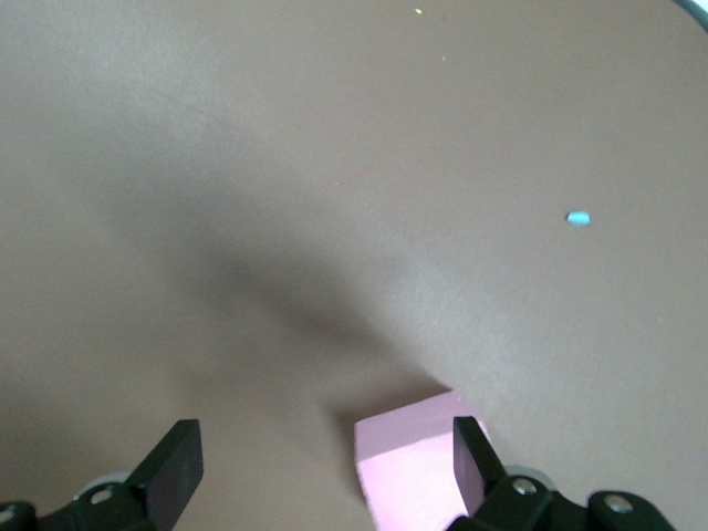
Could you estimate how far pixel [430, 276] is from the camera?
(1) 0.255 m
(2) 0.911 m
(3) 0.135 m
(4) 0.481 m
1
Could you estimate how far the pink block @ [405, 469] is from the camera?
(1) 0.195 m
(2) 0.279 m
1
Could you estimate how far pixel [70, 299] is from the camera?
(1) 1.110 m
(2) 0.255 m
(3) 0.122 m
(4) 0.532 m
2
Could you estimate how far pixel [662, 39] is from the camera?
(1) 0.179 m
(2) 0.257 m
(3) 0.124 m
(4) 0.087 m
2
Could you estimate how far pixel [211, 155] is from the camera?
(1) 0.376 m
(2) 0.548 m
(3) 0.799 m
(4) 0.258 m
4
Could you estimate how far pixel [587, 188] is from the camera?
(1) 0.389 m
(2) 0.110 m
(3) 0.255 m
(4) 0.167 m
3
